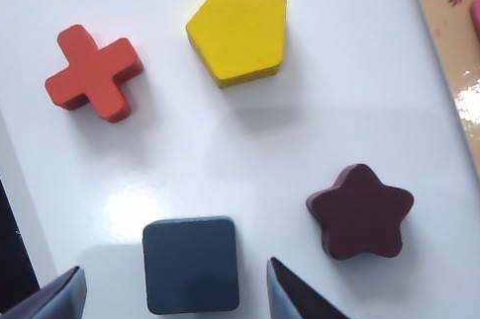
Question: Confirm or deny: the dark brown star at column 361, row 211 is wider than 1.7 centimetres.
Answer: yes

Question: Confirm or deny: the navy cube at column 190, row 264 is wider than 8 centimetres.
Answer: no

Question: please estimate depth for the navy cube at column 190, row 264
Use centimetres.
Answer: 16 centimetres

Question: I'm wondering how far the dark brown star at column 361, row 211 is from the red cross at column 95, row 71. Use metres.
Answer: 0.11 metres

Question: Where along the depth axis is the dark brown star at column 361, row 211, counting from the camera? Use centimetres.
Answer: 16 centimetres

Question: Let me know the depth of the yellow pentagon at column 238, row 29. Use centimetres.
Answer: 16 centimetres

